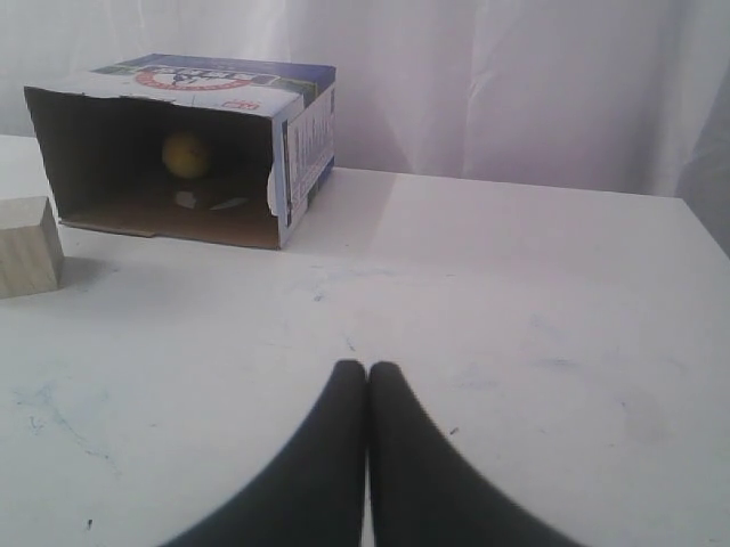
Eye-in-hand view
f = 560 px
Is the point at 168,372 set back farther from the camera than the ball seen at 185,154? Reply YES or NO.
NO
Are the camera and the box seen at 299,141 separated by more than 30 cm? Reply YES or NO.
YES
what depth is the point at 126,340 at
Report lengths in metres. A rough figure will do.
0.42 m
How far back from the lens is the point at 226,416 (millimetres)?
360 mm
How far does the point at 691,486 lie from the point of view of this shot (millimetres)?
322 mm
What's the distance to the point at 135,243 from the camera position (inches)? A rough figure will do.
22 in
